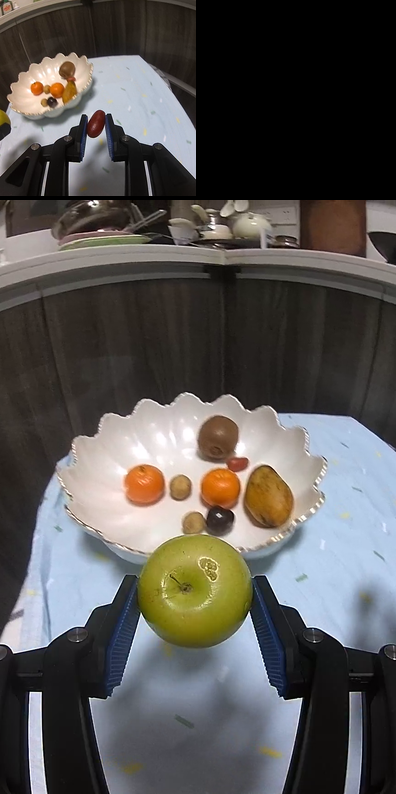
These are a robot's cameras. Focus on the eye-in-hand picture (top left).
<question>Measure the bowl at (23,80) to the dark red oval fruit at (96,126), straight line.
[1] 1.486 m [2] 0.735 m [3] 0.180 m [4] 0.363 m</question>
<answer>4</answer>
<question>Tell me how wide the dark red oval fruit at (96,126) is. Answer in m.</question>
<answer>0.017 m.</answer>
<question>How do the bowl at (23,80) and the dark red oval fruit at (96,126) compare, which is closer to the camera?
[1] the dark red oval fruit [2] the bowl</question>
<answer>1</answer>
